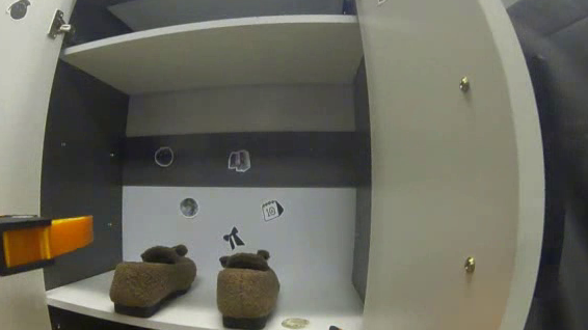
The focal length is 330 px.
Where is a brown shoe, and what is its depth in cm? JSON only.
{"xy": [245, 281], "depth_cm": 40.3}
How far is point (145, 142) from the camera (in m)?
0.684
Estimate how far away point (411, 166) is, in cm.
22.5
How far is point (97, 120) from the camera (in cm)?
58.9
